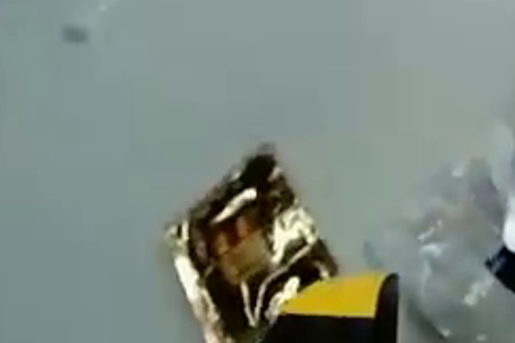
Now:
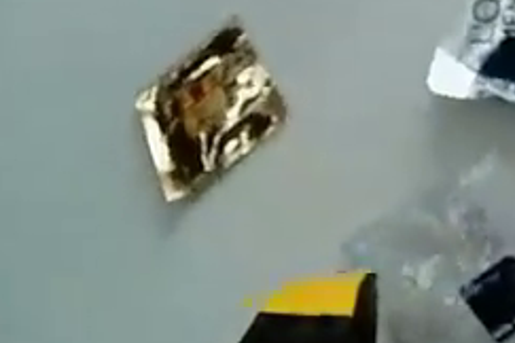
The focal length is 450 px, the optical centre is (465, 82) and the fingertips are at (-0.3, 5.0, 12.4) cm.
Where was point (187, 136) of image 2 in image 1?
[227, 284]
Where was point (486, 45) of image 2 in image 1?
out of view
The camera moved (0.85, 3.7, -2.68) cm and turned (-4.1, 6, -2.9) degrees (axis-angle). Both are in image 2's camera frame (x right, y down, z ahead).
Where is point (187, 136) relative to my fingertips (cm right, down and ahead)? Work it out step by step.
Same point in image 1: (227, 284)
Lens distortion: too large to triangulate
Estimated depth ~ 15.7 cm
Right of the camera ~ -11.3 cm
Down from the camera ~ 2.2 cm
From the fingertips = (right, down, depth) - fingertips = (-11.3, 2.2, 15.7) - (-0.3, 5.0, 12.4) = (-11.0, -2.8, 3.3) cm
Between the fingers? no
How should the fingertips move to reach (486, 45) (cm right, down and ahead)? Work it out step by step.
Same point in image 1: out of view, so can't triangulate
Estimated depth ~ 16.9 cm
Right of the camera = (x - centre x) * depth / focal length = (486 - 465) * 16.9 / 450 = 0.8 cm
Down from the camera = (y - centre y) * depth / focal length = (45 - 82) * 16.9 / 450 = -1.4 cm
From the fingertips = (right, down, depth) - fingertips = (0.8, -1.4, 16.9) - (-0.3, 5.0, 12.4) = (1.1, -6.4, 4.5) cm
Between the fingers? no
